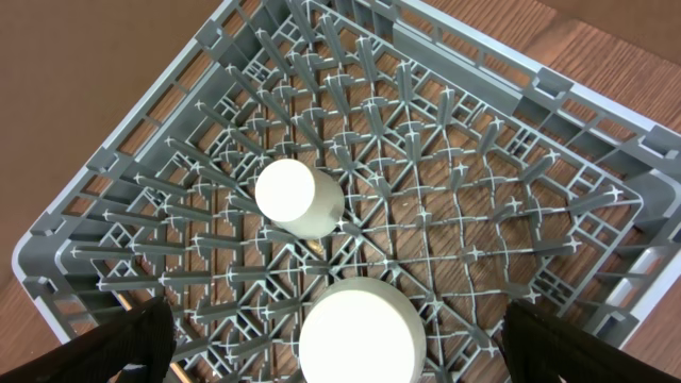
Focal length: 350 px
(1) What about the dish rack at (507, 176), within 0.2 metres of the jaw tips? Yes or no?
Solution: no
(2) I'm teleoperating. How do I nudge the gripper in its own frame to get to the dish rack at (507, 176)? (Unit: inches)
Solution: 7.1 inches right, 2.7 inches down and 10.7 inches forward
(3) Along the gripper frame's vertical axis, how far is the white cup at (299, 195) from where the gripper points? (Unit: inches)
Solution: 2.3 inches down
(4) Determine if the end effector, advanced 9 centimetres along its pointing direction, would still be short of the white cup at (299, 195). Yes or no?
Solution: yes
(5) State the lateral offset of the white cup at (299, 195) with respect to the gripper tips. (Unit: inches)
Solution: 1.4 inches left
